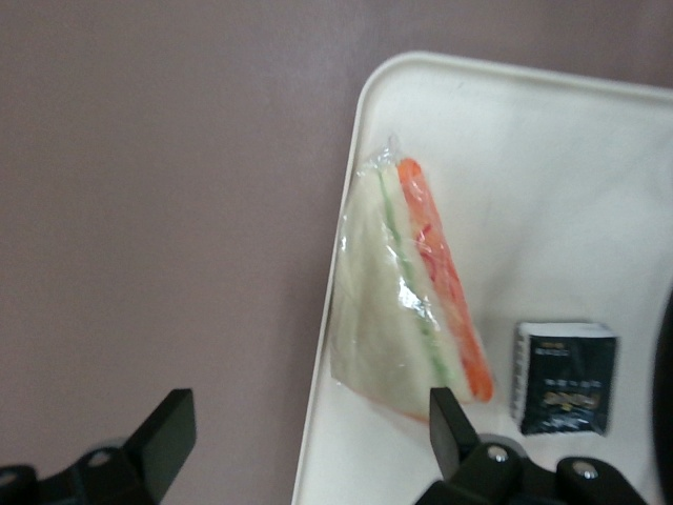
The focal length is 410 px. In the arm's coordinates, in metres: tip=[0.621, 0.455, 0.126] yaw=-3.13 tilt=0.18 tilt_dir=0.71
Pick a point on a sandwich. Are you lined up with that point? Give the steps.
Sandwich: pixel (405, 284)
Going straight down, the gripper lands at: (349, 295)
Gap right in the picture ≈ 0.034 m
Gap up in the picture ≈ 0.013 m
Picture right, in the arm's axes = (cos(yaw), sin(yaw)) = (cos(-3.13), sin(-3.13)) = (-1.000, -0.012)
Picture up, in the arm's axes = (-sin(yaw), cos(yaw)) = (0.012, -1.000)
Move = gap right · picture right + gap up · picture up = 0.034 · (-1.000, -0.012) + 0.013 · (0.012, -1.000) = (-0.034, -0.013) m
Target = tip + move = (0.621, 0.455) + (-0.034, -0.013) = (0.587, 0.442) m
Distance to move = √((-0.034)² + (-0.013)²) = 0.036 m
Lined up (within 0.02 m)? 0.036 ≥ 0.02, so no
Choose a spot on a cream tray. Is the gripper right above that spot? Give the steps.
Cream tray: pixel (547, 158)
Going straight down, the gripper lands at: (349, 295)
Gap right in the picture ≈ 0.119 m
Gap up in the picture ≈ 0.083 m
Picture right, in the arm's axes = (cos(yaw), sin(yaw)) = (cos(-3.13), sin(-3.13)) = (-1.000, -0.012)
Picture up, in the arm's axes = (-sin(yaw), cos(yaw)) = (0.012, -1.000)
Move = gap right · picture right + gap up · picture up = 0.119 · (-1.000, -0.012) + 0.083 · (0.012, -1.000) = (-0.118, -0.084) m
Target = tip + move = (0.621, 0.455) + (-0.118, -0.084) = (0.503, 0.371) m
Distance to move = √((-0.118)² + (-0.084)²) = 0.145 m
Lined up (within 0.02 m)? 0.145 ≥ 0.02, so no
